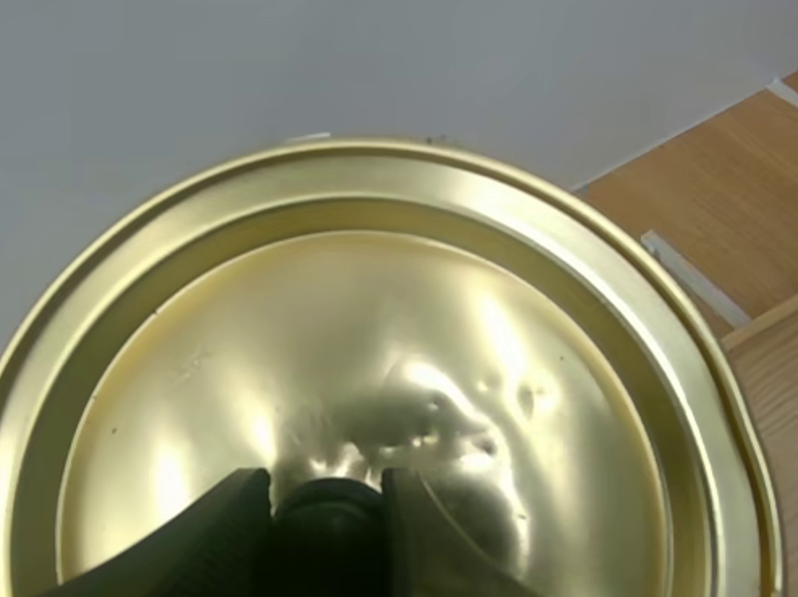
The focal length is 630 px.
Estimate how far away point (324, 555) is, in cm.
10.8
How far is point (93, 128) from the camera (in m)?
0.248
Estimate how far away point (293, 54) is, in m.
0.267
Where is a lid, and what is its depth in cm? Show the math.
Pixel: (355, 309)
Edge pixels: (4, 357), (762, 461)
Apparent size = √((762 - 4)² + (461 - 357)²) = 765 px
Actual size ≈ 16.1 cm
Distance from the camera = focal length × actual size / apparent size = 630 × 16.1 / 765 = 13.3 cm
